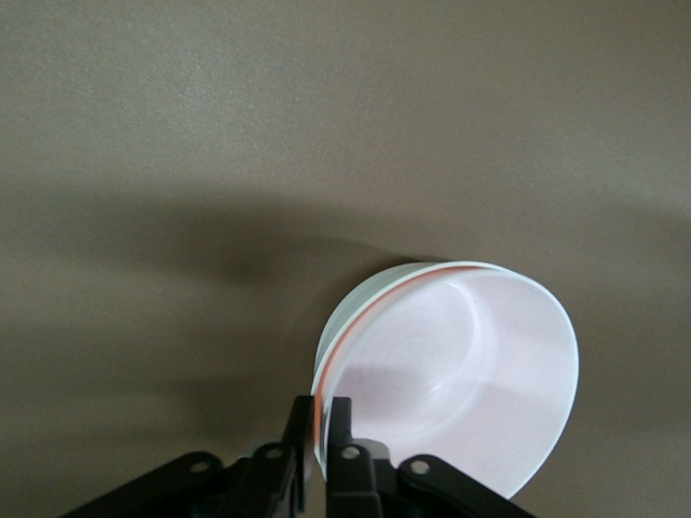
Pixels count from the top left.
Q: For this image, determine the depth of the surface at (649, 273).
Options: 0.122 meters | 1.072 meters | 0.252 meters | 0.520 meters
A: 0.252 meters
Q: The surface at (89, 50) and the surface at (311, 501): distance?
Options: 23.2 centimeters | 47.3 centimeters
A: 23.2 centimeters
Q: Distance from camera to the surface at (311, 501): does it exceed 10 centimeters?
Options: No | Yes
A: Yes
